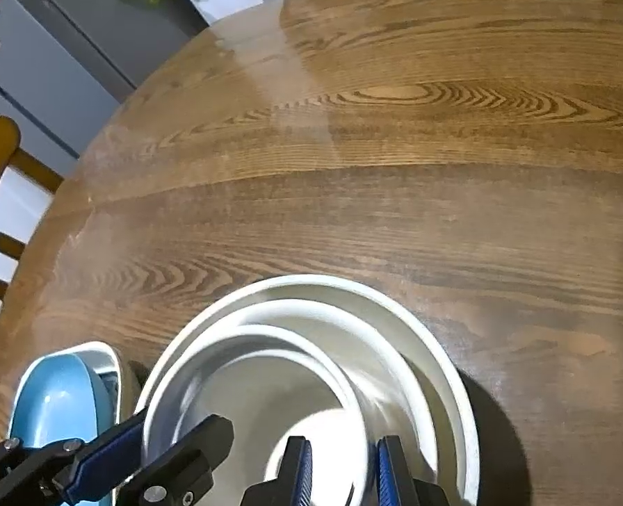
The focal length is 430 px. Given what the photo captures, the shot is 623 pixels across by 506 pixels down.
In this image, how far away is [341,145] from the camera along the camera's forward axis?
0.28 m

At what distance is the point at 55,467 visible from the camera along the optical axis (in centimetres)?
11.2

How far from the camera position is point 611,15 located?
25.8 centimetres

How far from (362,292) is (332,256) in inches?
3.33

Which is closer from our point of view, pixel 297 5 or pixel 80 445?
pixel 80 445

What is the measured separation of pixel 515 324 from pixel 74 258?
386 mm

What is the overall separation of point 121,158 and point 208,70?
0.14 m

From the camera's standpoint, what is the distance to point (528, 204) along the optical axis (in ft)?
0.67

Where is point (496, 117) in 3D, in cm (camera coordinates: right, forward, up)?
(11.2, 24.4, 9.0)

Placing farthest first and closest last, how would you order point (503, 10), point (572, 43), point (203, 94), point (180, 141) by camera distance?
point (203, 94) → point (180, 141) → point (503, 10) → point (572, 43)

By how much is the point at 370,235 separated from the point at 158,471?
0.17 m

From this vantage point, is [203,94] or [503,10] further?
[203,94]

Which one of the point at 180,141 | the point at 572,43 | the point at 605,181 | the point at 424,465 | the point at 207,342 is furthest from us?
the point at 180,141

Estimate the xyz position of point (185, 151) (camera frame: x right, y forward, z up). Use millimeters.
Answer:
(-113, 372, 95)

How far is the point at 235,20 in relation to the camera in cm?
51.9

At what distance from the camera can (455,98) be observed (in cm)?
26.6

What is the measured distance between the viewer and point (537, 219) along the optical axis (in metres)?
0.20

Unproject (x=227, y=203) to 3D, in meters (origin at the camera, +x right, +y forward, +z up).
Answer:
(-0.060, 0.304, 0.036)

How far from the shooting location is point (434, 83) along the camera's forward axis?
28.1 centimetres

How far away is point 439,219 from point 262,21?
390 mm

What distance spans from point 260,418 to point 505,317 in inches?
4.59

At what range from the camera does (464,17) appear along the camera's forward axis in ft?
1.04

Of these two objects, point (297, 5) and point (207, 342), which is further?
point (297, 5)
